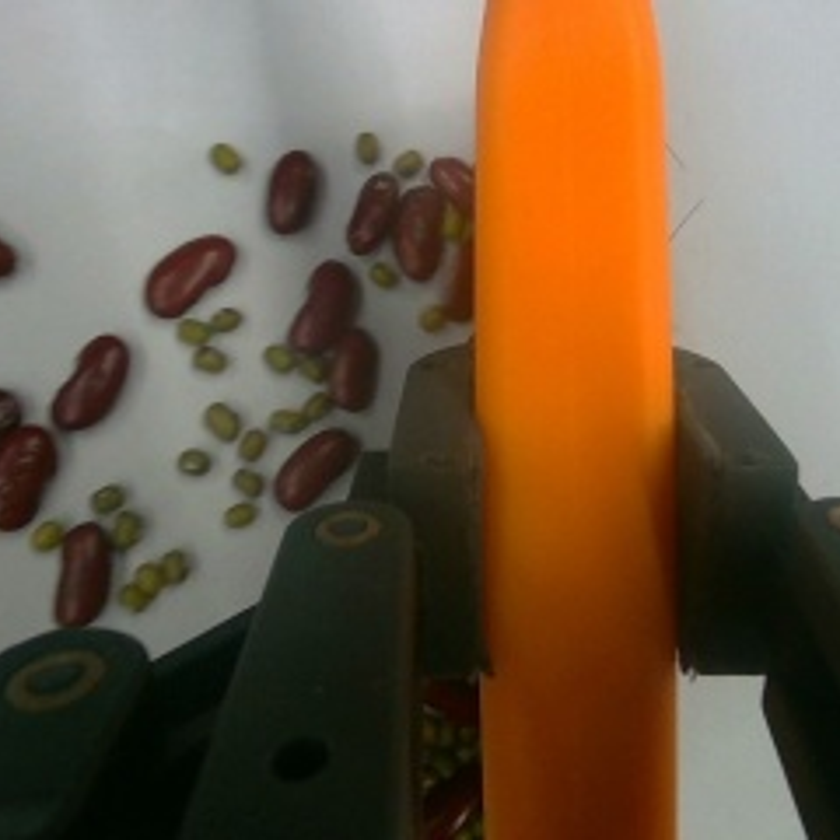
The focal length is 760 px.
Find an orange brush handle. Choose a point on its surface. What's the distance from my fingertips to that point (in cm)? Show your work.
Where the fingertips would meet: at (563, 464), depth ≈ 11.2 cm
Orange brush handle: at (572, 218), depth ≈ 7.1 cm
Ahead = object depth − fingertip depth = 7.1 − 11.2 = -4.1 cm
Right of the fingertips ≈ -0.2 cm
Down from the fingertips ≈ -2.5 cm
Total distance = √(ahead² + right² + down²) = √((-4.1)² + (-0.2)² + (-2.5)²) = 4.8 cm
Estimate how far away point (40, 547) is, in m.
0.12
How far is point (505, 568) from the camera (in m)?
0.07
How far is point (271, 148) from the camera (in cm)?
13.4
